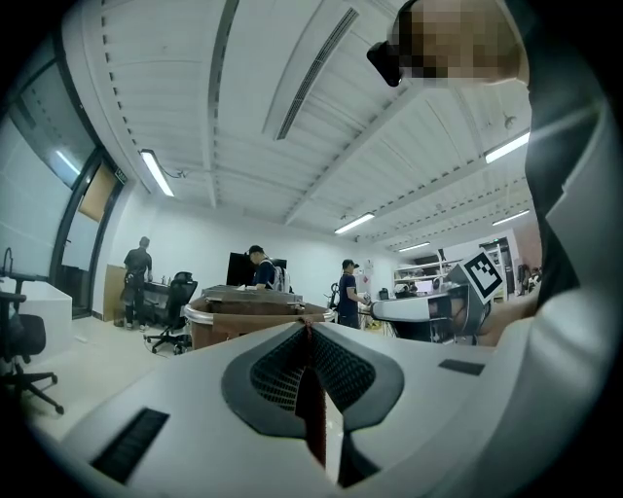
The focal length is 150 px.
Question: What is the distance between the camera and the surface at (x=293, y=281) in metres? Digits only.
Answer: 3.75

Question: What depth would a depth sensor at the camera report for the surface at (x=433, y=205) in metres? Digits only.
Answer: 2.96

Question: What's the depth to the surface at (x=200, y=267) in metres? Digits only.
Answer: 2.75

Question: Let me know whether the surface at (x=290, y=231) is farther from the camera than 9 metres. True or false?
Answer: False.

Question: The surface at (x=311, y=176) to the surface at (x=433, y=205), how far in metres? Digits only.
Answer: 3.13

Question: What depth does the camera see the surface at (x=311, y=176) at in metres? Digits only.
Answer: 2.45

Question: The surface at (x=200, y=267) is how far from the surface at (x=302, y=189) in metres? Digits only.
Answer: 2.75

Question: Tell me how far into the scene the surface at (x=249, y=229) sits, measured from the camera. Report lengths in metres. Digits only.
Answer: 3.49

